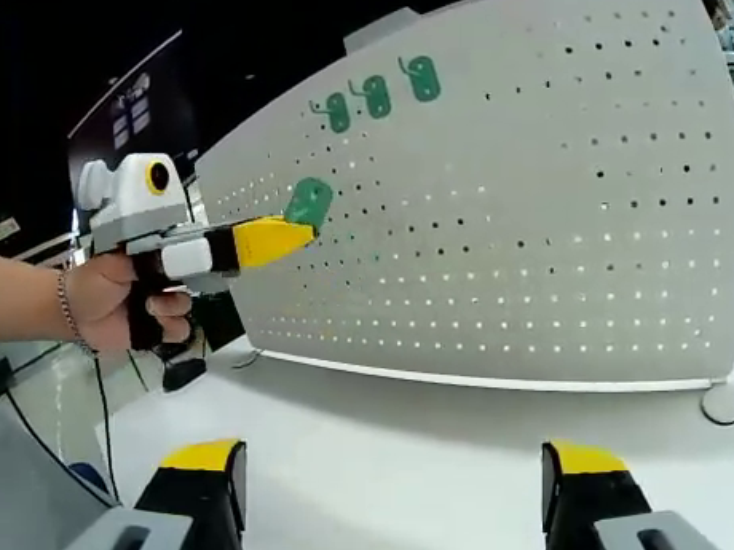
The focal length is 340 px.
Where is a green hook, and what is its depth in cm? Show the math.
Pixel: (310, 200)
Edges: (300, 224), (319, 178)
Size in pixels = sqrt((319 - 300)^2 + (224 - 178)^2) = 50 px
True size ≈ 3.1 cm
Distance = focal length * true size / size in pixels = 340 * 3.1 / 50 = 21.1 cm
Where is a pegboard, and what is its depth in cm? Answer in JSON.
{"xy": [544, 216], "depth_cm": 25.4}
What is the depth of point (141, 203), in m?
0.187
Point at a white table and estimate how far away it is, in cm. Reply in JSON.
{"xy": [401, 423], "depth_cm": 32.7}
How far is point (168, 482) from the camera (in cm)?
6.7
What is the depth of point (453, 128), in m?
0.267
